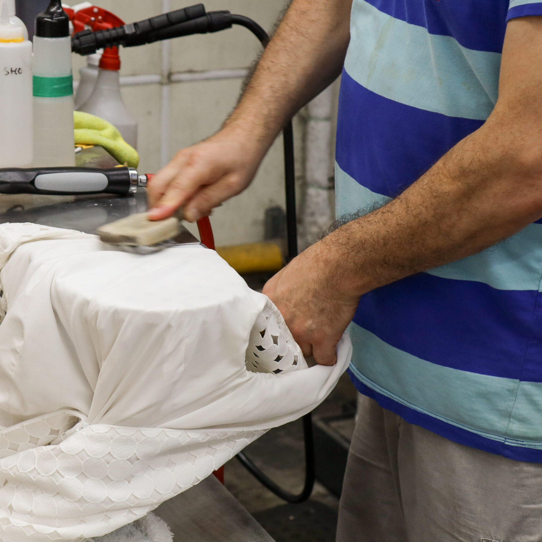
Looking through the camera, the spray bottle at pixel (111, 97) is about 1.89m away.
